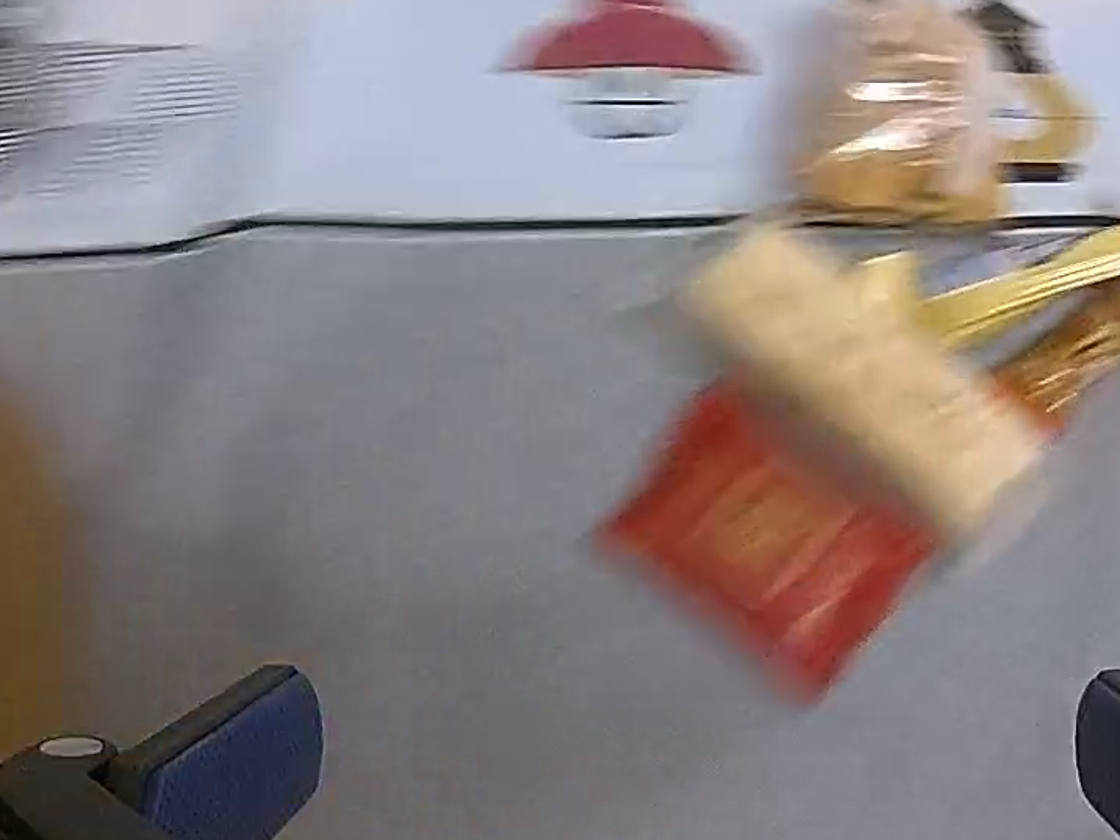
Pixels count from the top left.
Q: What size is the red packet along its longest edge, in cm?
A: 8.1 centimetres
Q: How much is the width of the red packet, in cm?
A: 5.6 centimetres
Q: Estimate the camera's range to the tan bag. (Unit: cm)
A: 35.2 centimetres
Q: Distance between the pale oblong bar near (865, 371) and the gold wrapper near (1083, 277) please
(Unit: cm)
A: 7.9 centimetres
